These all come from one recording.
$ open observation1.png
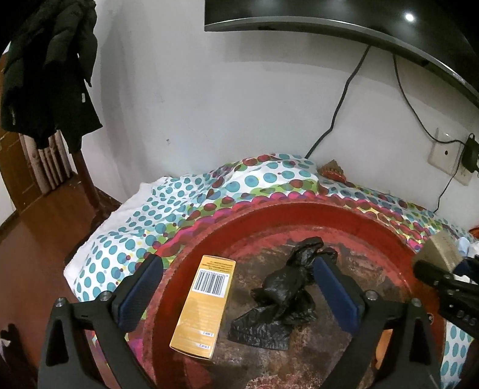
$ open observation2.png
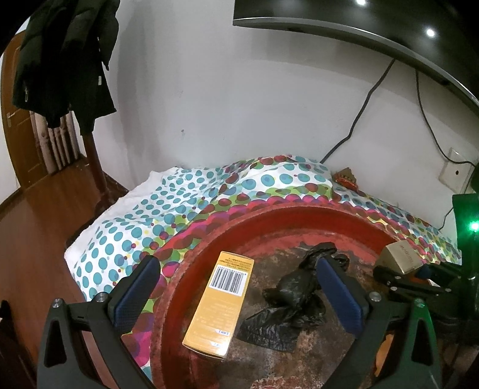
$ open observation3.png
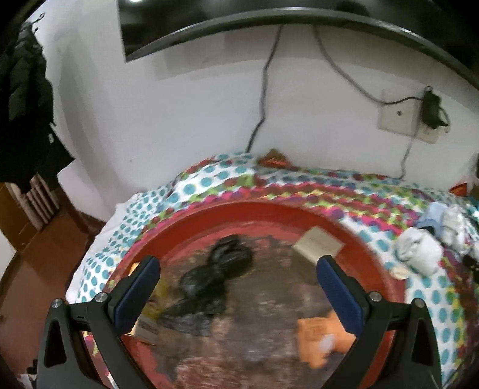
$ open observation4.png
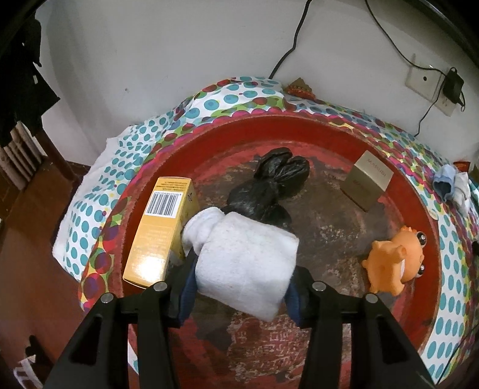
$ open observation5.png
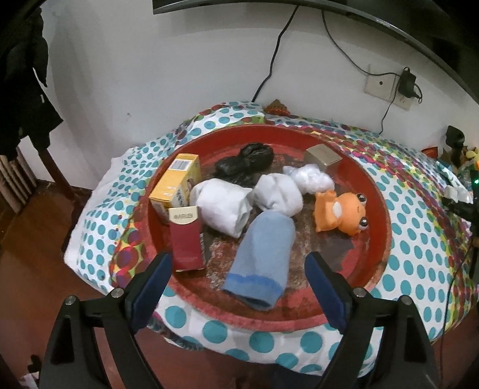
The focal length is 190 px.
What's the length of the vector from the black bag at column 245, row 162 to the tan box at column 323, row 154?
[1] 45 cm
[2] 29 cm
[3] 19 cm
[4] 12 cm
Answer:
4
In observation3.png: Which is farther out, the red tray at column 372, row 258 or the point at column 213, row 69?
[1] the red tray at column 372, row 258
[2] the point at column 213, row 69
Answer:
2
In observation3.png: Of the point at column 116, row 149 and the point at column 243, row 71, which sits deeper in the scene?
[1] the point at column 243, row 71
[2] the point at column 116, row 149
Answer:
2
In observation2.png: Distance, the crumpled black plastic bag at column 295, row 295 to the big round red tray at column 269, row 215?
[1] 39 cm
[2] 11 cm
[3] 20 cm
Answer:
2
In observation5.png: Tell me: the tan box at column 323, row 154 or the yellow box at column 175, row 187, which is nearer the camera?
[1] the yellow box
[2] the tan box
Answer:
1
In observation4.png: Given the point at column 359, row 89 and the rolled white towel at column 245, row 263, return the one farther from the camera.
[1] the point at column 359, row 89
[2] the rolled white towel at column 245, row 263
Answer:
1
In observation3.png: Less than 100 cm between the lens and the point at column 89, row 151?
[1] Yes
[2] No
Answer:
1
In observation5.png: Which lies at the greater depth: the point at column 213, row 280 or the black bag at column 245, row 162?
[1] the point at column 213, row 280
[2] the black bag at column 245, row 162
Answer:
2
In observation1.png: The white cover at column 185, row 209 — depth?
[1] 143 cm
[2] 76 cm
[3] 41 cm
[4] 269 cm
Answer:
3
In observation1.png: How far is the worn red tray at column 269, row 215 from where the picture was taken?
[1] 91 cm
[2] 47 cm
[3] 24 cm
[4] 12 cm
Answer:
3
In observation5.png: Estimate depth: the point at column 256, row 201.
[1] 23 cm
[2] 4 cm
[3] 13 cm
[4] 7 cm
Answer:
1
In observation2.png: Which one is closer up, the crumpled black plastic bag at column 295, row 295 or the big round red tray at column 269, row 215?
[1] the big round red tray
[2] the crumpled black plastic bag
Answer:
2
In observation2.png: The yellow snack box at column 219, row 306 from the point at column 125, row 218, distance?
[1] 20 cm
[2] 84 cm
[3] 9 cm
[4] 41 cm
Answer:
4
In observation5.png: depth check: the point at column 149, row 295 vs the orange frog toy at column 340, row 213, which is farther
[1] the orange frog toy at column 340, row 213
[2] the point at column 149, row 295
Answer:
1
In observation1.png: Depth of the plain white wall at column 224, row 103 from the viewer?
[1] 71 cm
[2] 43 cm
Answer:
2
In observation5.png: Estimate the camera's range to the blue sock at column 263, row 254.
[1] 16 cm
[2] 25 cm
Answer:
1
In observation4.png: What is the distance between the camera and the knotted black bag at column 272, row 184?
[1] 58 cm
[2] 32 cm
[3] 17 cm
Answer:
3
